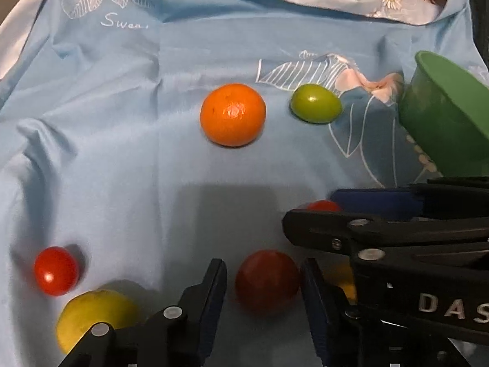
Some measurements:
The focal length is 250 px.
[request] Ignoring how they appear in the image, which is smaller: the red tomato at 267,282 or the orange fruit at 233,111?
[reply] The red tomato.
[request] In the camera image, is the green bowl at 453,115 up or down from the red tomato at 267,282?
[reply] Up.
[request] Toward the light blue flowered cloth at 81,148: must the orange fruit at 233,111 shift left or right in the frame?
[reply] Left.
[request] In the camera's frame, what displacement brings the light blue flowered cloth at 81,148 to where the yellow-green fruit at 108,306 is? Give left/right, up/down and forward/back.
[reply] Right by 7.6 cm, down by 8.7 cm, back by 6.9 cm.
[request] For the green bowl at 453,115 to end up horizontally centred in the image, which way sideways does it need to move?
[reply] Left.
